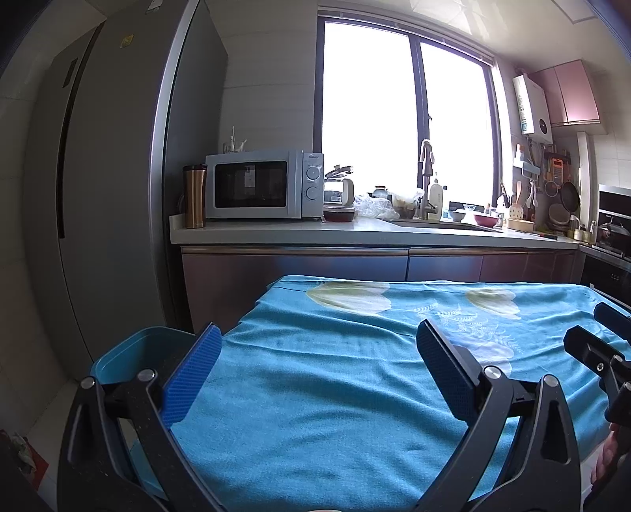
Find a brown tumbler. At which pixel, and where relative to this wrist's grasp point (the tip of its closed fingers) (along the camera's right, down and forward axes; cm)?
(194, 197), offset (-38.7, -21.3, 54.7)

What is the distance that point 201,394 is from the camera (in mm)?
188

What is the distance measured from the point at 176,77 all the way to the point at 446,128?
157.6 cm

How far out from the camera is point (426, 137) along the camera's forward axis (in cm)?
130.7

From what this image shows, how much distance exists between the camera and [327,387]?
0.704ft

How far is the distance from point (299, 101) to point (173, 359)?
1.33 meters

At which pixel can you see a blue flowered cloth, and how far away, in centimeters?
(316, 374), 23.0 centimeters

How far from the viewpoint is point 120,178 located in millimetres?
506

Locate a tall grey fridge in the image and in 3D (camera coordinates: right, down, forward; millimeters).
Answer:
(118,177), at (-584, -224, 504)

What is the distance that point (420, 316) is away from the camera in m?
0.37

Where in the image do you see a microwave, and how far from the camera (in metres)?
(264, 185), 0.828 metres

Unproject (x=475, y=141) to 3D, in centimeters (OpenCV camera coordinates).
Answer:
(115.3, -82.6, 135.9)

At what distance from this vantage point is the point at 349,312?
0.37 m

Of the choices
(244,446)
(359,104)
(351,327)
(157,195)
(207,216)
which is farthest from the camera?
(359,104)

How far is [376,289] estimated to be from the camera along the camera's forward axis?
0.46m

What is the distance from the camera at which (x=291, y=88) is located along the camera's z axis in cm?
107.3

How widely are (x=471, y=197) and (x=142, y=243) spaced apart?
6.097ft

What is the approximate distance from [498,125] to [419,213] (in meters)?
1.20

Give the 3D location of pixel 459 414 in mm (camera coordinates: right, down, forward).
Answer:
(51, 57, 61)

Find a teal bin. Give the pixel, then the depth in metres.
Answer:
[134, 355], 0.319 metres

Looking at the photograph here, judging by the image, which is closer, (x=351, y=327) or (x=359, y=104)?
(x=351, y=327)

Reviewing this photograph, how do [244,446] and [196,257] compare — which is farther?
[196,257]
